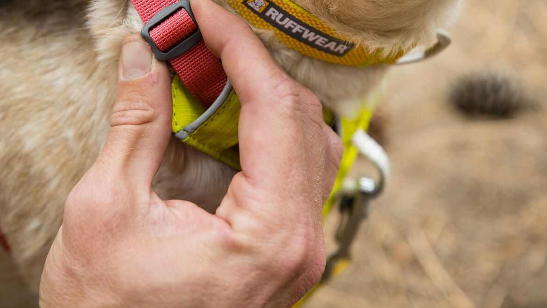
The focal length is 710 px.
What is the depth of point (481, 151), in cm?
61.7
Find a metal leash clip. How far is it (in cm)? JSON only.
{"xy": [357, 199], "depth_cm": 39.8}
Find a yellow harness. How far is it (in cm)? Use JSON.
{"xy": [258, 16], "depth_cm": 30.1}
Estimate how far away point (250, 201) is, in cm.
26.2
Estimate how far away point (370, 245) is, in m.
0.573
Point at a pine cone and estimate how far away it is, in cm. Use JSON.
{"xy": [488, 94], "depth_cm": 63.4}
